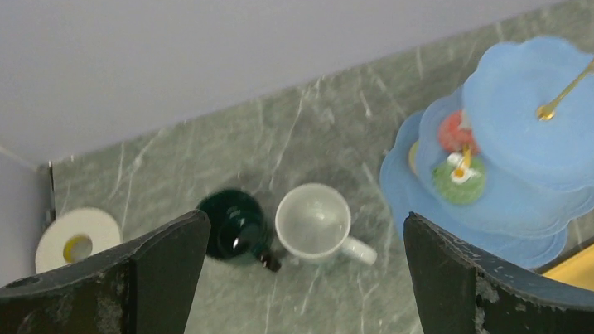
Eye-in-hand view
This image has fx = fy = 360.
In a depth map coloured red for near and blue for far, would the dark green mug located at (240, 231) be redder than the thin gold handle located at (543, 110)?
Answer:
no
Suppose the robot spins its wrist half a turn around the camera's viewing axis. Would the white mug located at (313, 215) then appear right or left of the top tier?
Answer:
right
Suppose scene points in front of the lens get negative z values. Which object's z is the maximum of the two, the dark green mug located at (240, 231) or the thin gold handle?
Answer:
the thin gold handle
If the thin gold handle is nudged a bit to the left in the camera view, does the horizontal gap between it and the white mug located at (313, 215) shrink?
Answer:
yes
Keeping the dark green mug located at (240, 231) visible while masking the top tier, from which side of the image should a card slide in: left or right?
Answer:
right
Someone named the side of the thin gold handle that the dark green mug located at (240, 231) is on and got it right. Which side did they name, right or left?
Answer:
left
